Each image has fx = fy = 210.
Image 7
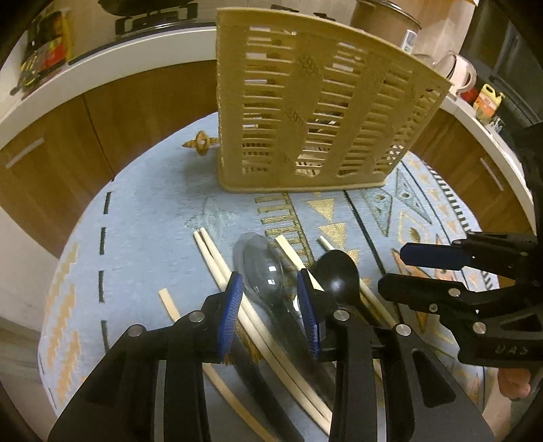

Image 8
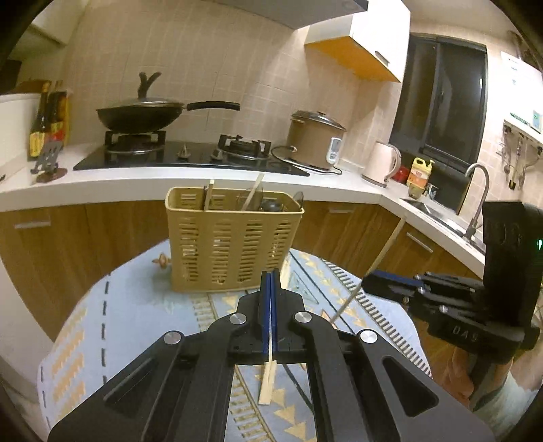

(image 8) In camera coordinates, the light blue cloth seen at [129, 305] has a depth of 24 centimetres.
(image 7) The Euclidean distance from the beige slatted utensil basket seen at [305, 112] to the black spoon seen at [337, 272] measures 11 centimetres.
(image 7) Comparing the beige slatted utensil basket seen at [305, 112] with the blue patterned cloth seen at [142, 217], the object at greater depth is the blue patterned cloth.
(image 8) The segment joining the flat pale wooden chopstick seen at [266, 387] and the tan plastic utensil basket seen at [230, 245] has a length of 19 centimetres.
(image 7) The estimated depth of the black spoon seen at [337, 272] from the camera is 14 centimetres.
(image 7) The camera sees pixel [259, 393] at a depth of 10 centimetres.
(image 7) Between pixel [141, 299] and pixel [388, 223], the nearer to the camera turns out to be pixel [141, 299].
